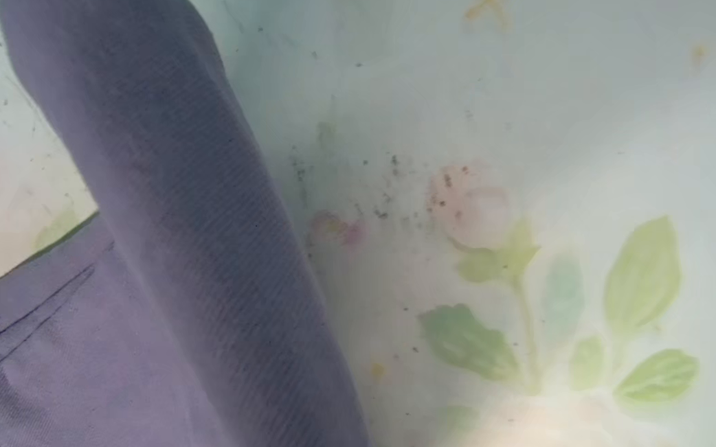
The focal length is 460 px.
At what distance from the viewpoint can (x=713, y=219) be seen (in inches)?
8.53

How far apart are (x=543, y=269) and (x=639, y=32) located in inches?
4.31

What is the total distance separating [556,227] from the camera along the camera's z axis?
0.737 feet

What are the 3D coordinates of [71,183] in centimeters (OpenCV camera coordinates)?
(-15.6, -1.8, 25.8)

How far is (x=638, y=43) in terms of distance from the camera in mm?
230

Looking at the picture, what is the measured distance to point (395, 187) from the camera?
9.30 inches

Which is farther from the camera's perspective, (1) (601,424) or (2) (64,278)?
(2) (64,278)

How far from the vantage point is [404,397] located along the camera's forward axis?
0.224 meters

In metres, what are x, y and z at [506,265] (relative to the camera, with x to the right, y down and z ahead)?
(0.072, 0.021, 0.225)

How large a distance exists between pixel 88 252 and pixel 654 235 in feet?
0.918

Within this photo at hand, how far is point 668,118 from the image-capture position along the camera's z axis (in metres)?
0.225

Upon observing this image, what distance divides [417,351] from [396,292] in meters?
0.029

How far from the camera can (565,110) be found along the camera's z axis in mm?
231

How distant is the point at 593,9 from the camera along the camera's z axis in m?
0.234

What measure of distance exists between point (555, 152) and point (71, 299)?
25.1 centimetres
